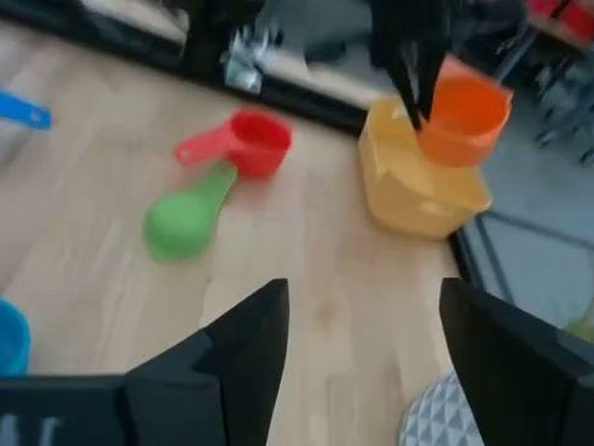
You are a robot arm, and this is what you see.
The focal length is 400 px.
Prompt: Determine whether the point at column 561, row 295 or the point at column 1, row 125 is closer to the camera.
Response: point at column 1, row 125

Prompt: What's the depth to the point at column 319, row 348, in m? Leave out the unit.
Response: 0.354

Prompt: Please determine whether the point at column 326, row 362 is closer to the camera than the point at column 566, row 177. Answer yes or no.
Response: Yes.

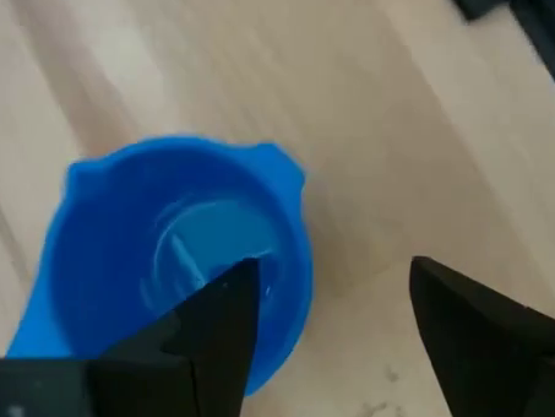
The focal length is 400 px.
Prompt: Determine whether the point at column 515, row 167 or the point at column 473, row 323 is closer to the camera.
Response: point at column 473, row 323

Prompt: What's the depth to the point at column 211, row 114, in m? Leave out the unit.
Response: 0.170

Prompt: Please determine whether the point at column 206, row 248 is closer to the camera than the point at column 172, row 310. Answer yes or no.
Response: No.

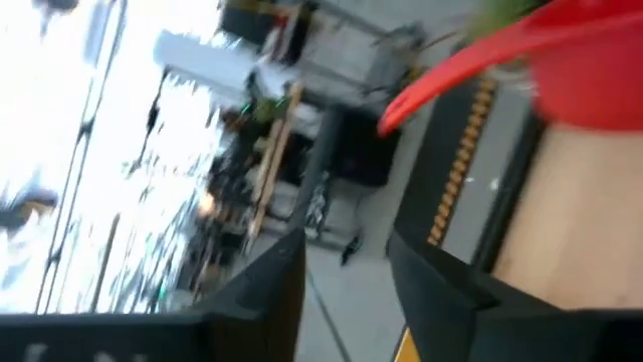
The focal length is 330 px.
Prompt: Determine whether the point at column 352, row 80 or the point at column 375, row 305 is closer to the camera.
Response: point at column 375, row 305

Prompt: What's the depth to the point at column 367, row 334, in m? Leave out the unit.
Response: 2.133

Prompt: Please determine whether the point at column 160, row 151 is closer to the camera than the point at column 308, row 132. Answer yes or no.
Response: No.

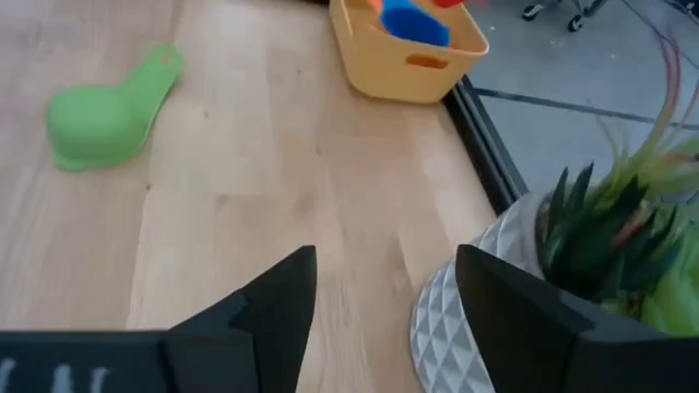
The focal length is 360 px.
Prompt: Determine whether the point at column 115, row 54 or the point at column 437, row 293 is closer to the camera.
Response: point at column 437, row 293

Prompt: What's the depth to the point at column 312, row 114, in m? Leave out the unit.
Response: 0.340

Prompt: Please determine whether the point at column 538, row 362 is closer to the camera than the point at column 660, row 298. Answer yes or no.
Response: Yes.

